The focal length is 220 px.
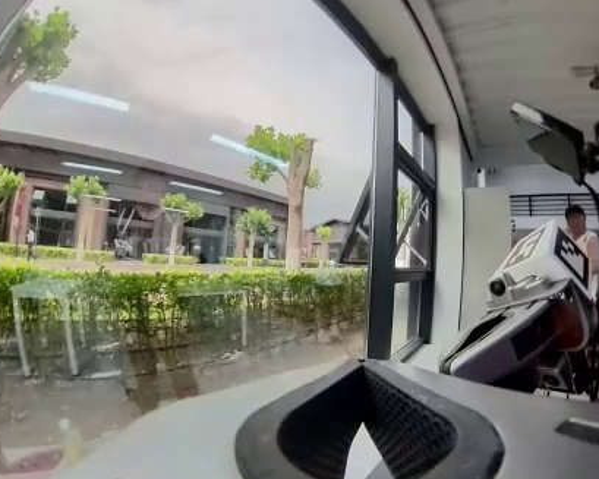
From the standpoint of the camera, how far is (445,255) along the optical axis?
4.834 feet

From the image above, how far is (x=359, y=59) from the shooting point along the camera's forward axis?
1.091 metres

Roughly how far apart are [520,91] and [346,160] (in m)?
1.796

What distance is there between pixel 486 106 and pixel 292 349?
250.1 cm

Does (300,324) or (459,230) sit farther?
(459,230)

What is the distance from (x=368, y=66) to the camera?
3.748 ft

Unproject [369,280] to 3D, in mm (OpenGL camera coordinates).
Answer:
(351, -208, -1063)

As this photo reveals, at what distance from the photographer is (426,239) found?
59.69 inches

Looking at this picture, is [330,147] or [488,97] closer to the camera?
[330,147]

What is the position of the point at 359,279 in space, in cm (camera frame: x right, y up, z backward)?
(29.9, -20.1, -107.5)

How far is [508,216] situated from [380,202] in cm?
110.0

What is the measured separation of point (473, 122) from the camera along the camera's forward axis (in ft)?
5.458

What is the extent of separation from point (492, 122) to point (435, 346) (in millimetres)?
2308

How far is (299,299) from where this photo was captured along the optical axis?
2.893ft

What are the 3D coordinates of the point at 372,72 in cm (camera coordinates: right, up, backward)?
(39.6, 106.1, -116.7)

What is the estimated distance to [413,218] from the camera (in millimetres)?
1472

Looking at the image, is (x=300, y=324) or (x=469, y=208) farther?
(x=469, y=208)

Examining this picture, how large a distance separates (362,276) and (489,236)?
1.109 metres

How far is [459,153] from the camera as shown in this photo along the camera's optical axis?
1449mm

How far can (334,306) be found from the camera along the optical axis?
98.2 centimetres

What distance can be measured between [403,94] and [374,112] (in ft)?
1.471
